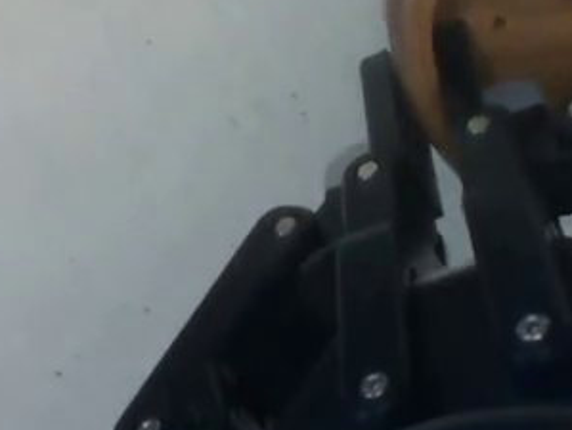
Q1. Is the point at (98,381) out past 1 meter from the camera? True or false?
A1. False.

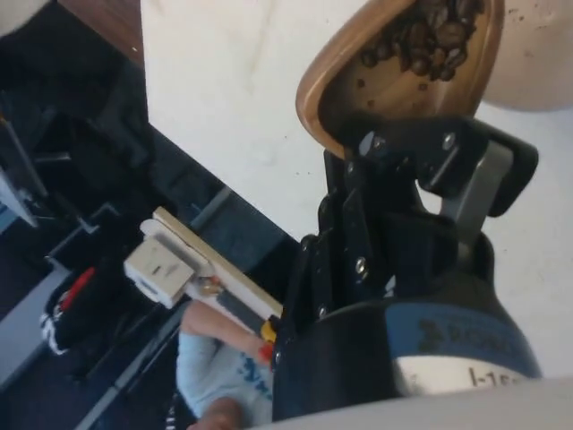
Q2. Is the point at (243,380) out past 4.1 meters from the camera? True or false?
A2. False.

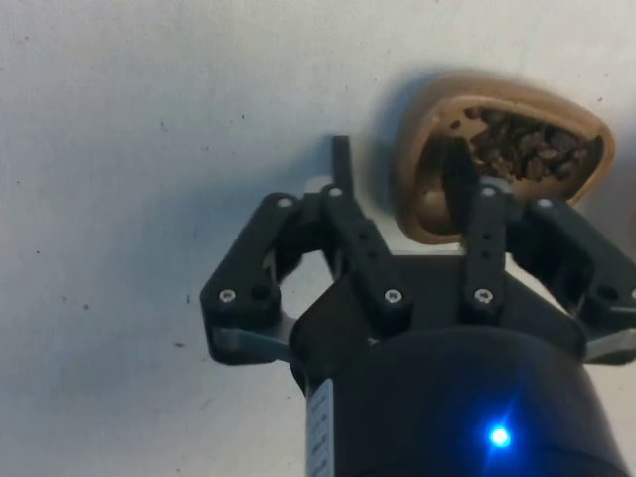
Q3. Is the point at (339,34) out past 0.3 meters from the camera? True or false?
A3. False.

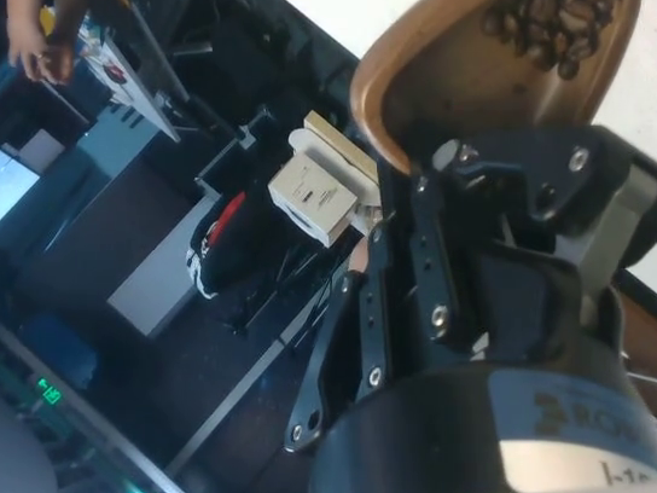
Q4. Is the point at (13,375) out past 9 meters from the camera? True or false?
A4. False.

